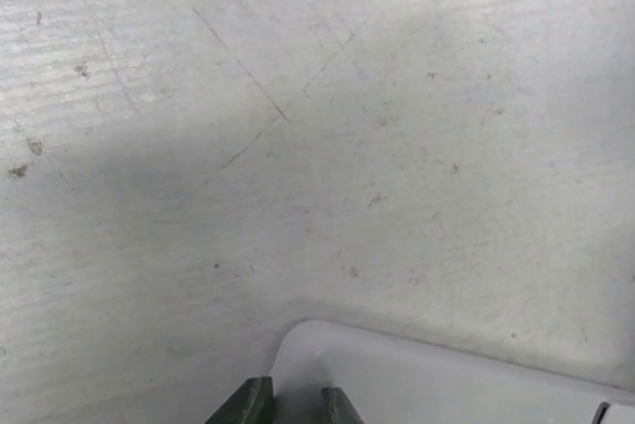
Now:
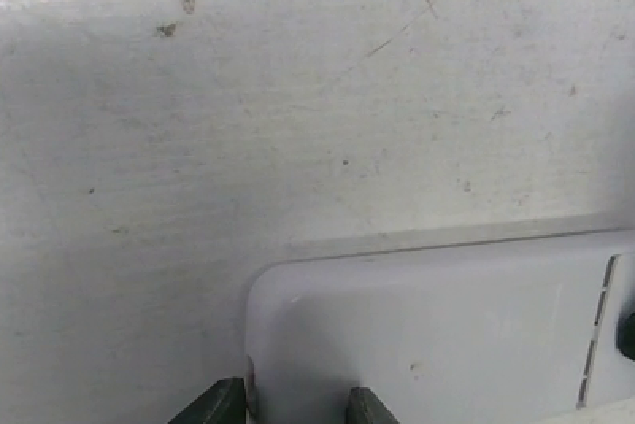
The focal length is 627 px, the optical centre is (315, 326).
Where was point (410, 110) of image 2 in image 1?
[277, 209]
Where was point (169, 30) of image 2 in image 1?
[19, 172]
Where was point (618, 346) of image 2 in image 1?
moved
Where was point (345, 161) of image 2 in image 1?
[215, 264]
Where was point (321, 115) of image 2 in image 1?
[183, 225]
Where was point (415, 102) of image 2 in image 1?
[280, 201]
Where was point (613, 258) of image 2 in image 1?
moved
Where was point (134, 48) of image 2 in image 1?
out of view
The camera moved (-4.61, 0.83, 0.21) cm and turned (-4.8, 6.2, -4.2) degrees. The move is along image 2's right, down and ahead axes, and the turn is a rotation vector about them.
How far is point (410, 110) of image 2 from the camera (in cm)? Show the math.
Same point in image 1: (277, 209)
Lens distortion: small
With the camera's turn undone = (277, 209) rotated by (4.8, -6.2, 4.2) degrees = (218, 147)
Shift in x = 218 - 410 = -192 px
Pixels from centre = 218 - 315 = -97 px
Depth = (focal length * move right - pixels from centre * move ahead) / shift = (627 * (-4.61) - (-97) * 0.21) / (-192) = (-2890.47 - (-20.37)) / (-192) = -2870.1 / (-192) = 14.9 cm
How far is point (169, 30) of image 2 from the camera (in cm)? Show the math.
Same point in image 1: (19, 172)
Lens distortion: small
With the camera's turn undone = (19, 172) rotated by (4.8, -6.2, 4.2) degrees = (-63, 78)
Shift in x = -63 - 169 = -232 px
Pixels from centre = -63 - 315 = -378 px
Depth = (focal length * move right - pixels from centre * move ahead) / shift = (627 * (-4.61) - (-378) * 0.21) / (-232) = (-2890.47 - (-79.38)) / (-232) = -2811.09 / (-232) = 12.1 cm
